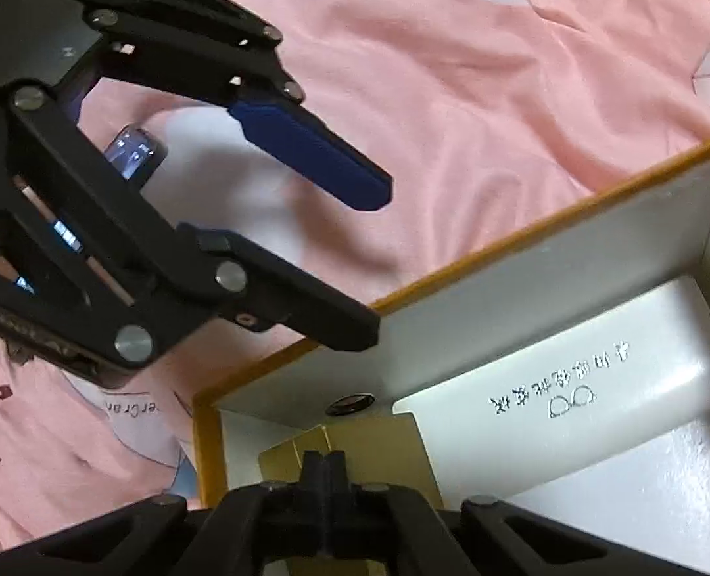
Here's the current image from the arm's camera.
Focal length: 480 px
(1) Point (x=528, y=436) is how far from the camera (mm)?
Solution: 191 millimetres, roughly.
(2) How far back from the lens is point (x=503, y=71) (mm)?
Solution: I'd estimate 249 millimetres.
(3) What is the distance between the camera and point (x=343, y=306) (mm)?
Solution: Somewhere near 122 millimetres.
